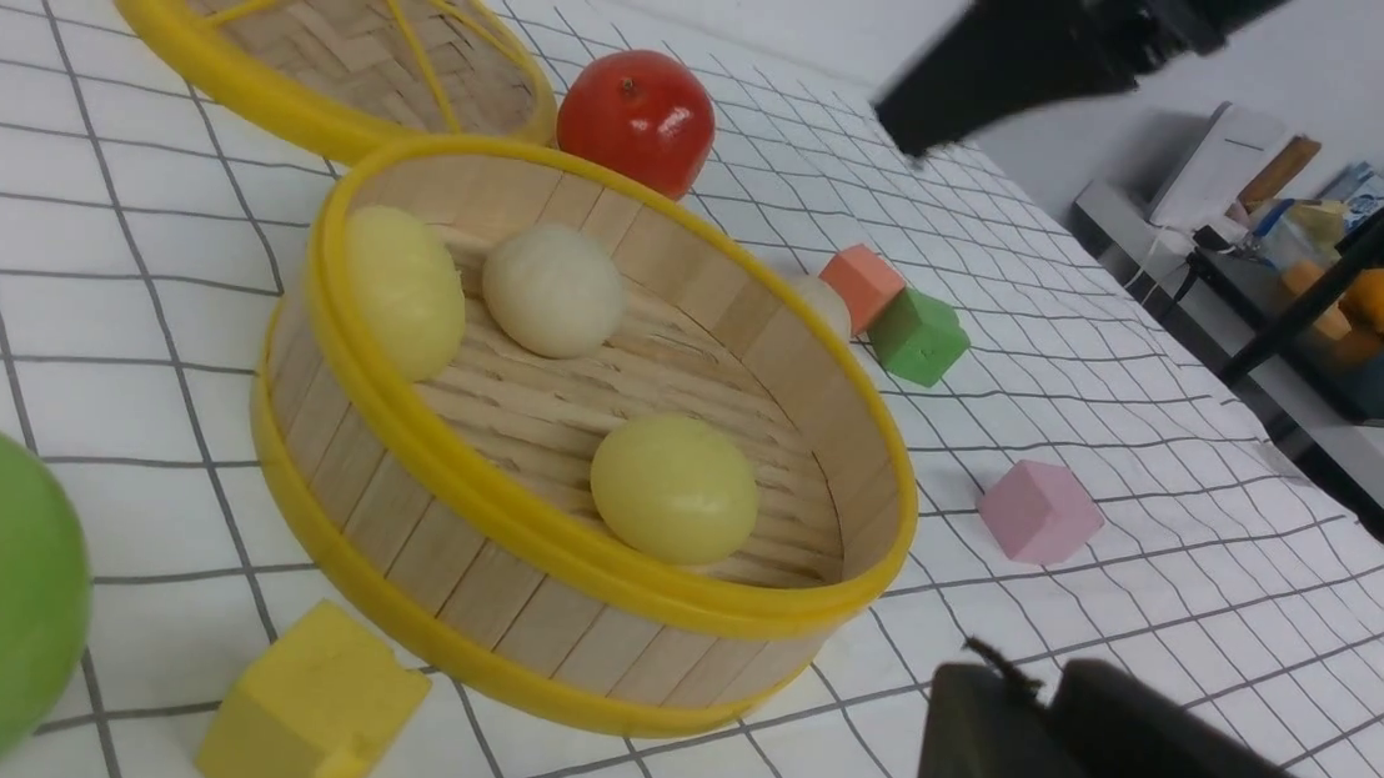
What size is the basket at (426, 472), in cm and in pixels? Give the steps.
True size: about 18.6 cm
Edge pixels: (303, 287), (858, 611)
Apparent size = sqrt((858 - 303)^2 + (611 - 287)^2) = 643 px
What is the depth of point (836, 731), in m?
0.393
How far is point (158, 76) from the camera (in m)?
0.443
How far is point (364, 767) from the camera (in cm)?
25.7
